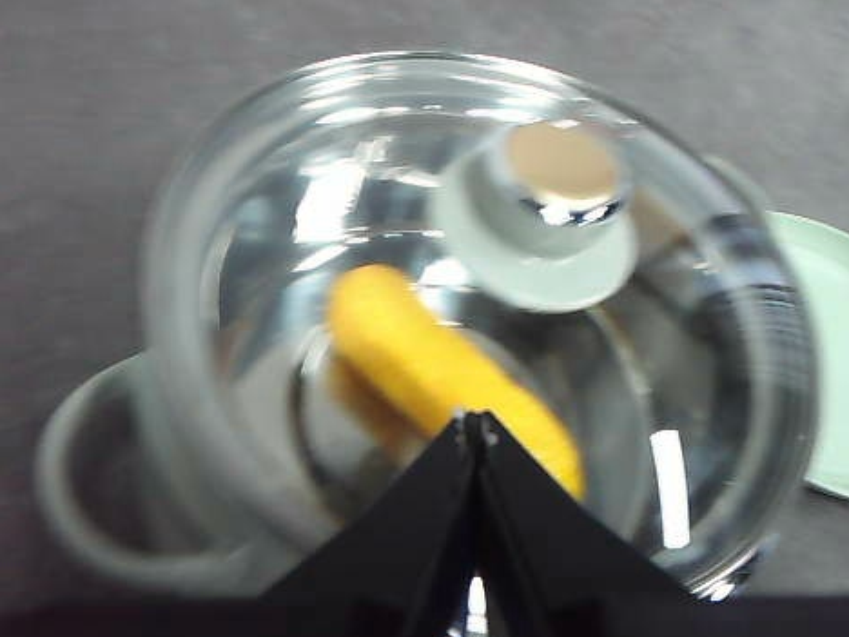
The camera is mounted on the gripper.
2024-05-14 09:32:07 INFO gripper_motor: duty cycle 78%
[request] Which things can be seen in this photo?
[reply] Clear lid, pot, yellow corn-like object, pale green dish, dark gripper tips
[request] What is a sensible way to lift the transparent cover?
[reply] Grip it by the round knob on top and lift it gently, as it looks like glass.
[request] Is the corn at pixel (425, 371) at a distance of less than 0.08 m from the tips of the gripper fingers?
[reply] no
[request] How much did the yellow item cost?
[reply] Can't tell from the photo
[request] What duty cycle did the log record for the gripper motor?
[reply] The log recorded a duty cycle of 78%.
